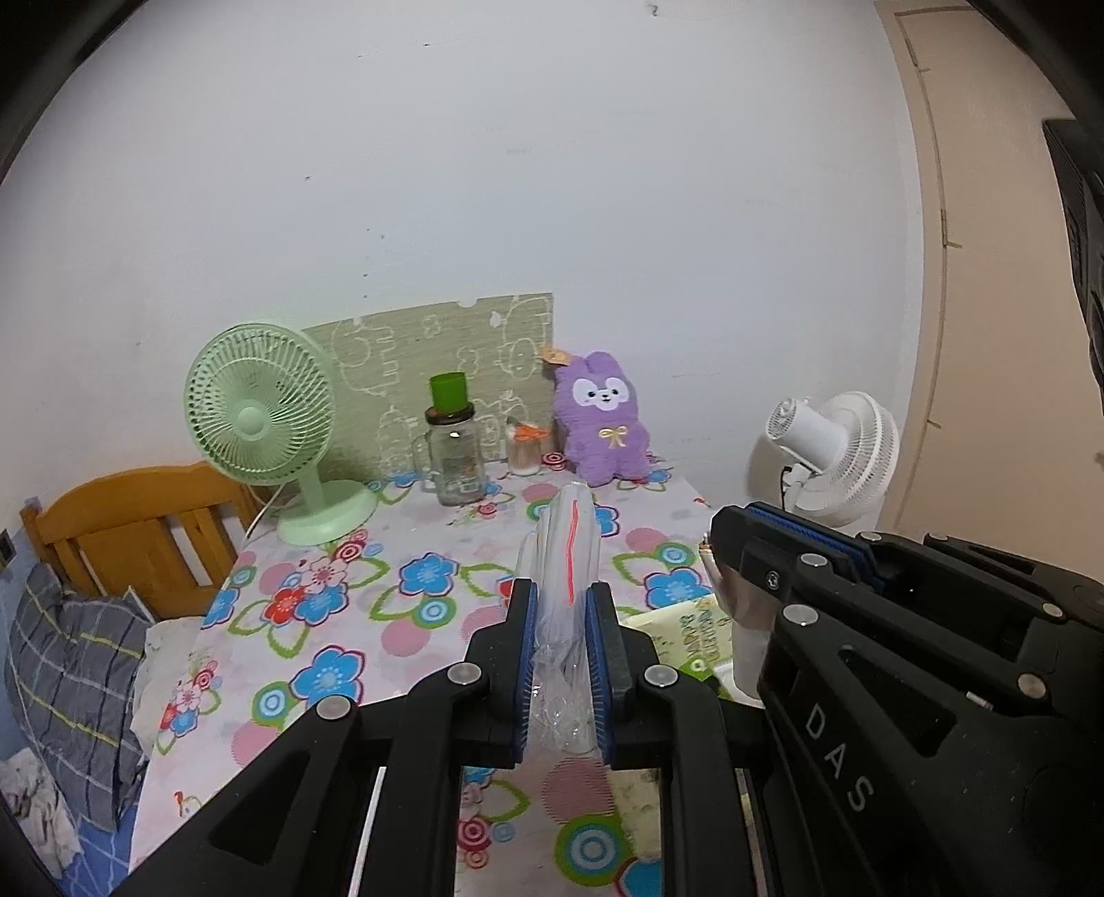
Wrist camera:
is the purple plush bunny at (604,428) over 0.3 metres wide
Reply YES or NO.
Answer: NO
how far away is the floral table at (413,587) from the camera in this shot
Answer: approx. 18.1 inches
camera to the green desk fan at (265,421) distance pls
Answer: approx. 16.1 inches
